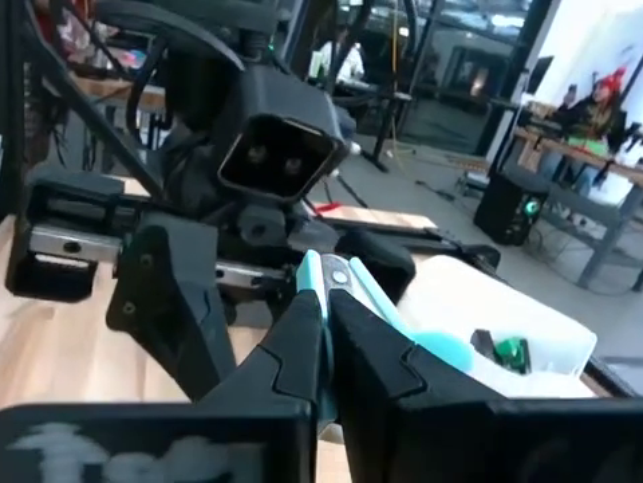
> Report the depth value at pixel x=442, y=44. I need it in mm. No need to be exact. Number only.
5073
> Report the depth value at pixel x=446, y=154. I need it in mm. No need to be exact. Number only.
5607
> Report the depth value at pixel x=125, y=273. I need it in mm. No need to be exact. Number only.
169
> Report the depth value at pixel x=365, y=356. I need it in mm. No need to be exact. Number only.
74
> Report the depth value at pixel x=564, y=420. I need it in mm. No need to be exact. Number only.
37
> Report the depth value at pixel x=209, y=254. I need it in mm. No need to be exact. Number only.
160
> What's the straight distance from pixel x=446, y=154 over to pixel x=365, y=356 (mm)? No need to be exact. Number only.
5852
